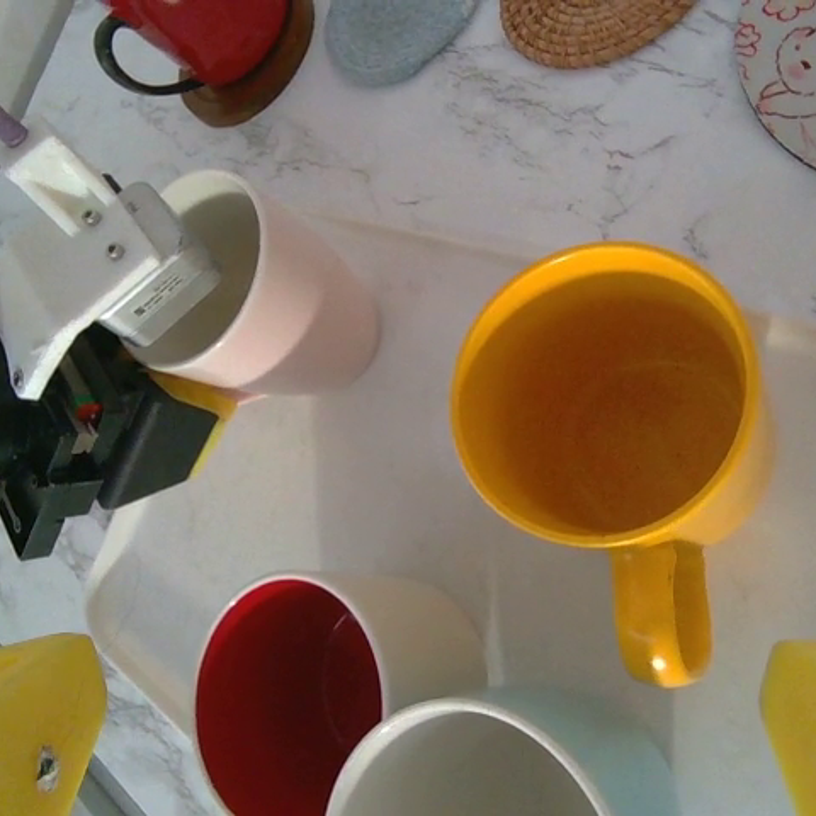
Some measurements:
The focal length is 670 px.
If the woven coaster at column 555, row 33 were nudged toward the picture's centre line, which way would it travel, right or left?
=> Left
To shift a digital zoom from framing the white cup at column 286, row 323 to framing the yellow mug at column 611, row 424, which horizontal direction must the view pan in the image, left or right?
=> Right
Seen from the camera, does reaching the yellow mug at column 611, row 424 from its right put the hand between the white cup at column 286, row 323 and the yellow mug at column 611, row 424?
=> No
